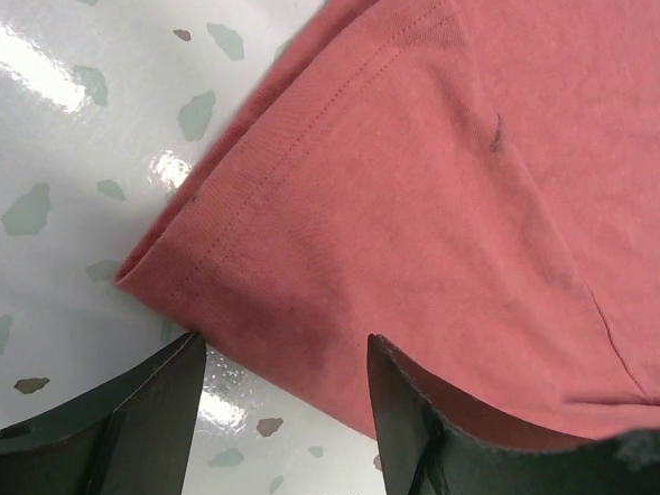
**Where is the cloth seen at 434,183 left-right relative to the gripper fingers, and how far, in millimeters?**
Right 62 mm.

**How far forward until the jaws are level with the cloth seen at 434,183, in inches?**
Roughly 2.8 in.

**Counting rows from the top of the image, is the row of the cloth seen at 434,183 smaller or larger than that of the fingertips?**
Smaller.

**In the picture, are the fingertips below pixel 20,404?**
No.

